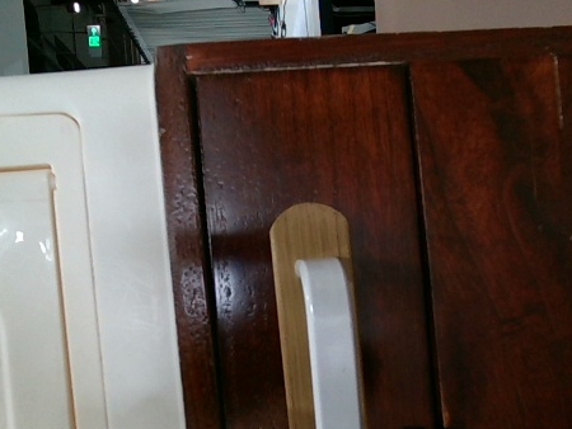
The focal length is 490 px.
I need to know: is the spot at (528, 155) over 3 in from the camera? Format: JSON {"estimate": true}
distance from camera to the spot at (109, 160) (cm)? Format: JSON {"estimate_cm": 18.1}
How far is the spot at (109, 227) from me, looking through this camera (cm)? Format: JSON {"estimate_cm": 17.9}
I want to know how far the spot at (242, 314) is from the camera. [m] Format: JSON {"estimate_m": 0.179}
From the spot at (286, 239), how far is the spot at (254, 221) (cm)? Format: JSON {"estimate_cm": 1.3}
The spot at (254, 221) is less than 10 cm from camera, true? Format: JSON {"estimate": false}
